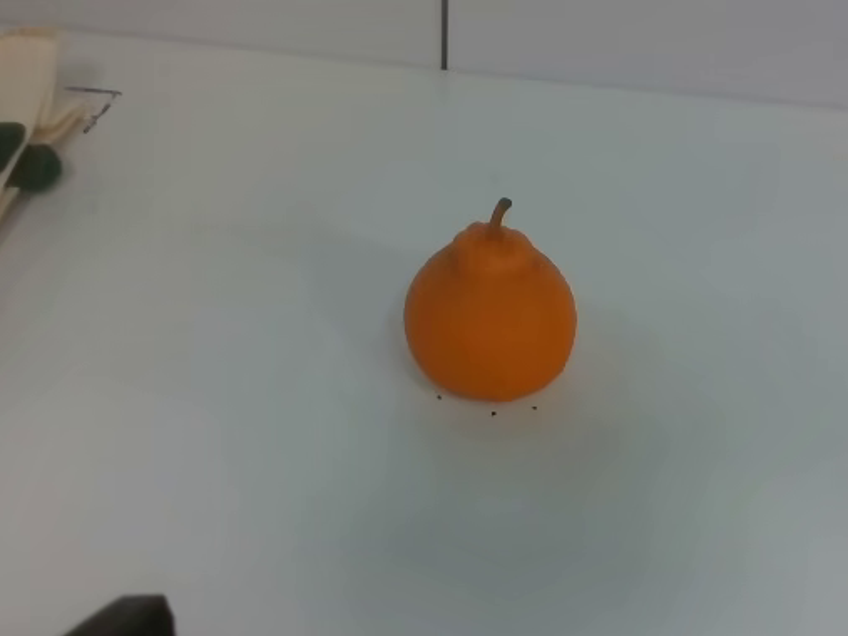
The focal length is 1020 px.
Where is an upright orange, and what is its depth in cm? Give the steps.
Pixel: (489, 320)
Opposite edges: (440, 251), (540, 391)
Size in the image = sqrt((540 - 440)**2 + (391 - 251)**2) = 172 px
Physical size ~ 8.1 cm
Distance = focal length * physical size / size in the image = 1020 * 8.1 / 172 = 48.0 cm
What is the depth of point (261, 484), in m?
0.459
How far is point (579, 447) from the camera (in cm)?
48.2
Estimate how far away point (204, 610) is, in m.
0.414
